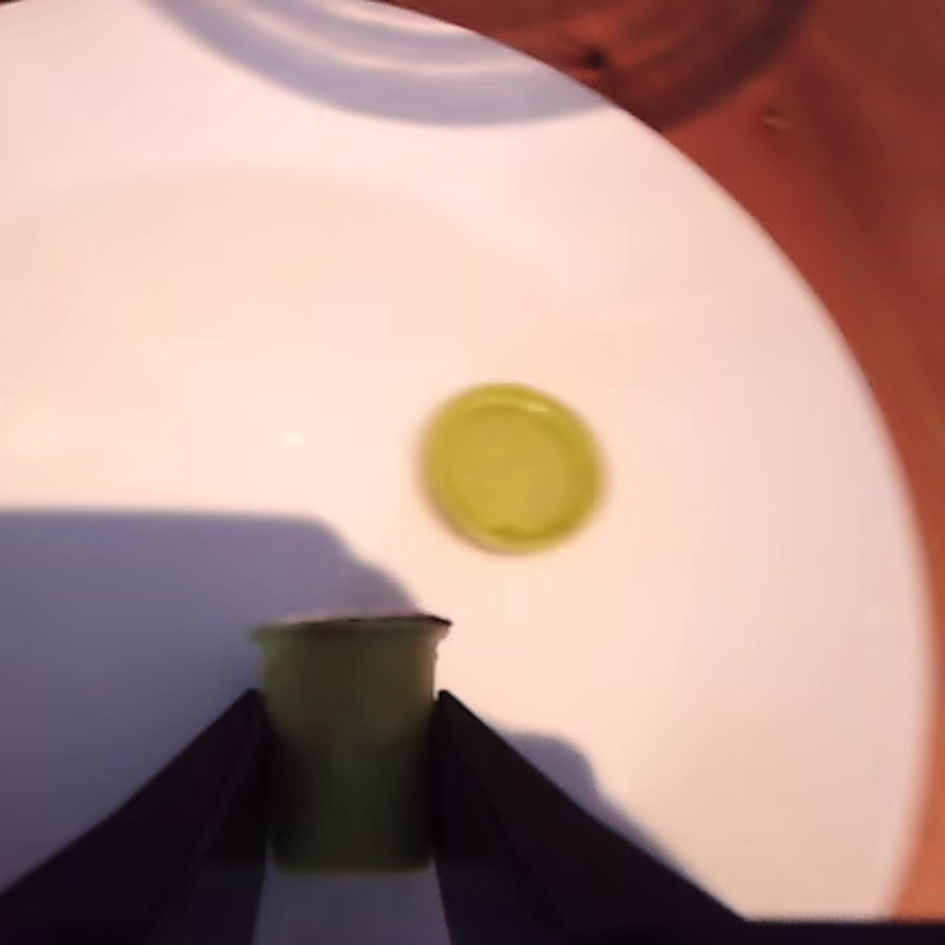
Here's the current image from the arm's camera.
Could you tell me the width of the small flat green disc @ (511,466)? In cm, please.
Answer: 3.2
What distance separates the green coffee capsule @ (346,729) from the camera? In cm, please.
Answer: 11.5
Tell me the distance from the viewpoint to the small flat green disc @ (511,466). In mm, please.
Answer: 166
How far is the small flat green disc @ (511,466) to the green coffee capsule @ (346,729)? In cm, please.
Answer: 6.7
